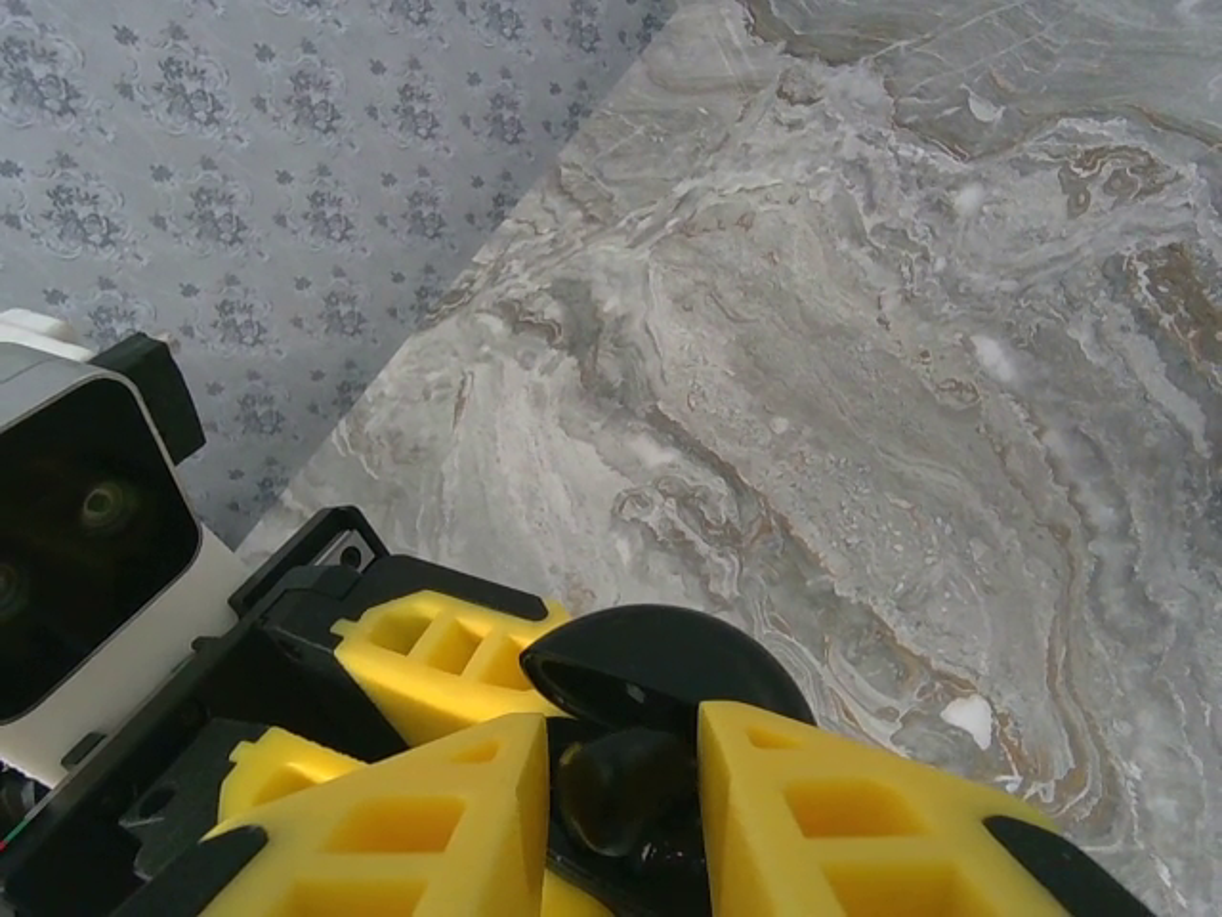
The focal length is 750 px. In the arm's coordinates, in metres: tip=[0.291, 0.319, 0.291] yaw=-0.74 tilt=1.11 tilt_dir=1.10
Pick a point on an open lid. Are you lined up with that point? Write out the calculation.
Open lid: pixel (659, 669)
Spot straight below the gripper: (626, 742)
Error right in the image ≈ 0.003 m
Error up in the image ≈ 0.010 m
Image right, in the arm's axes = (cos(yaw), sin(yaw)) = (cos(-0.74), sin(-0.74)) = (0.738, -0.674)
Image up, in the arm's axes = (-sin(yaw), cos(yaw)) = (0.674, 0.738)
Move = error right · image right + error up · image up = 0.003 · (0.738, -0.674) + 0.010 · (0.674, 0.738) = (0.009, 0.005) m
Target = tip + move = (0.291, 0.319) + (0.009, 0.005) = (0.300, 0.324) m
Distance to move = √(0.009² + 0.005²) = 0.010 m
Lined up (within 0.02 m)? 0.010 < 0.02, so yes
